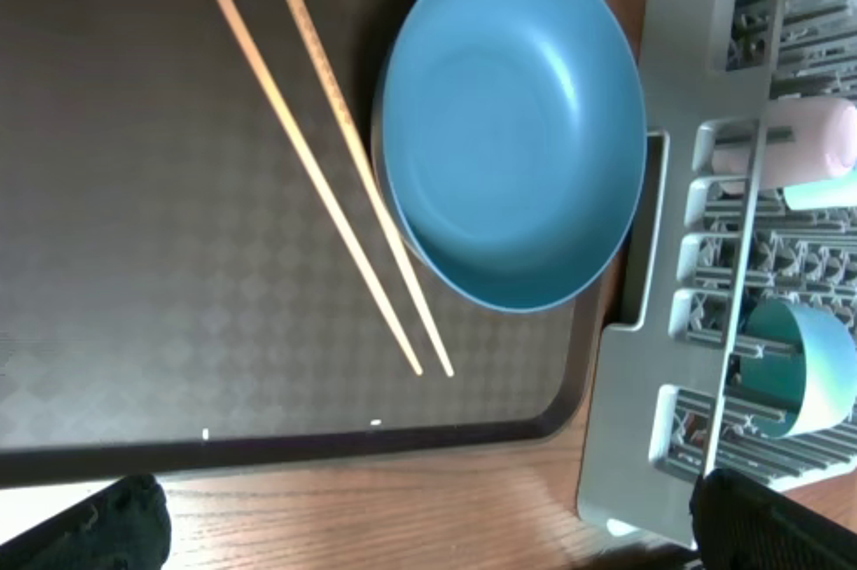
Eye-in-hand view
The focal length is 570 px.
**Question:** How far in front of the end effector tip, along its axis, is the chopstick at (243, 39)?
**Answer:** 23.7 centimetres

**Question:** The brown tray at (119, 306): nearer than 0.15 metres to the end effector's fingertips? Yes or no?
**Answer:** No

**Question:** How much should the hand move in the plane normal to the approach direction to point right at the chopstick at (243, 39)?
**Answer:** 9.0 centimetres left / 6.6 centimetres up

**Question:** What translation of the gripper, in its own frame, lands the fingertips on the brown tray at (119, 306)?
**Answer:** 14.3 centimetres left / 4.7 centimetres down / 16.7 centimetres forward

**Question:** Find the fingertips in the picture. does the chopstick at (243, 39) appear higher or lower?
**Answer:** Higher

